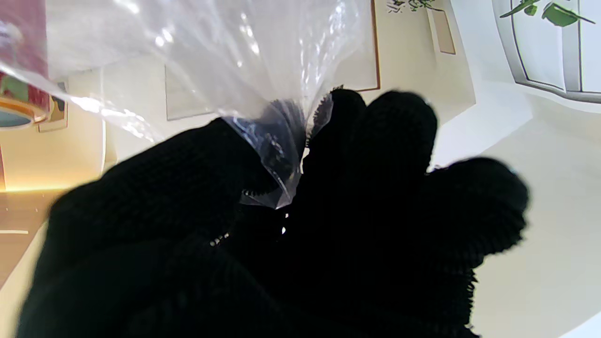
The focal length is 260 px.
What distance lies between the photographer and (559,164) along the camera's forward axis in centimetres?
29.0

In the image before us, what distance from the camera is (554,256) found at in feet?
0.895

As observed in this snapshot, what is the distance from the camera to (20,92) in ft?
0.523

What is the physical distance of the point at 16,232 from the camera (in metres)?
0.581

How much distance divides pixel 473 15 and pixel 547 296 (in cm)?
34.8

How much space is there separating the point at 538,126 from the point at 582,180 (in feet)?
0.260

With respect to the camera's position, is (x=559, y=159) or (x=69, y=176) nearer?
(x=559, y=159)

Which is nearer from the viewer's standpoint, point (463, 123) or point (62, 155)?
point (463, 123)

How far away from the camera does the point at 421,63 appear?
0.321 m

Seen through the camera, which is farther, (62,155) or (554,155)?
(62,155)

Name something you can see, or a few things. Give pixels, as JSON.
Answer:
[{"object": "clear bag", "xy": [211, 61]}]

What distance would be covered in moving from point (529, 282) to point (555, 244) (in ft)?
0.171

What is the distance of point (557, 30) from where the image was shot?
1.054ft

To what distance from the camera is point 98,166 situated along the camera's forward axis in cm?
50.5

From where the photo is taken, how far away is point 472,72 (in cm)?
30.8

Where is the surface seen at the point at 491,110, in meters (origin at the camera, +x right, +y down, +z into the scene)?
(0.231, -0.075, 0.297)

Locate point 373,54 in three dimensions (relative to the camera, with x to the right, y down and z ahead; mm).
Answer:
(105, -157, 333)

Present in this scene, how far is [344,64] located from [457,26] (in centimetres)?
14.9
